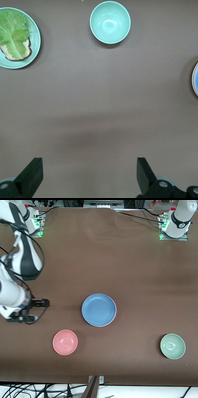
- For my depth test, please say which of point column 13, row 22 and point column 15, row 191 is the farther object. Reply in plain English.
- That's point column 13, row 22.
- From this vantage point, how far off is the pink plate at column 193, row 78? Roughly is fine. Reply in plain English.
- Estimated at 0.59 metres.
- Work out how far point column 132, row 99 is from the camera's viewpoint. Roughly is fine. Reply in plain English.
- Maybe 0.61 metres.
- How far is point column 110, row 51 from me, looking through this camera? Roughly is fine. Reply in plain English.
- Somewhere near 0.59 metres.
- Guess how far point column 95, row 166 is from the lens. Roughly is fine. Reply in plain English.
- It's about 0.64 metres away.
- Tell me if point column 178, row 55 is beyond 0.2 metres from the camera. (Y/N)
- Y
